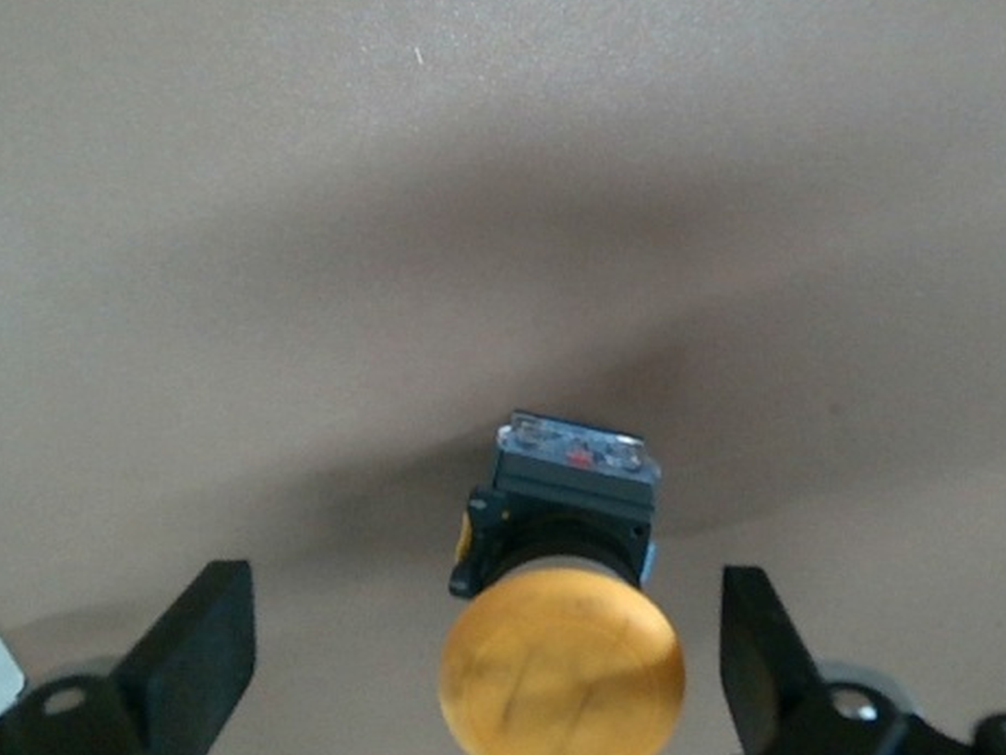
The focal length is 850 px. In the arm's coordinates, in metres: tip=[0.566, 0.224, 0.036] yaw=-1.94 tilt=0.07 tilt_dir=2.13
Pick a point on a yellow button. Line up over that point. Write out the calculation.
Yellow button: at (561, 686)
Spot straight below the gripper: (495, 592)
Offset right in the image ≈ 0.014 m
Offset up in the image ≈ 0.005 m (measured parallel to the ground, though from here the point appears below the landing spot)
Image right, in the arm's axes = (cos(yaw), sin(yaw)) = (cos(-1.94), sin(-1.94)) = (-0.361, -0.933)
Image up, in the arm's axes = (-sin(yaw), cos(yaw)) = (0.933, -0.361)
Move = offset right × image right + offset up × image up = 0.014 × (-0.361, -0.933) + 0.005 × (0.933, -0.361) = (0.000, -0.015) m
Goal = tip + move = (0.566, 0.224) + (0.000, -0.015) = (0.566, 0.209) m
Distance to move = √(0.000² + (-0.015)²) = 0.015 m
Lined up before moving (within 0.02 m)? 0.015 < 0.02, so yes
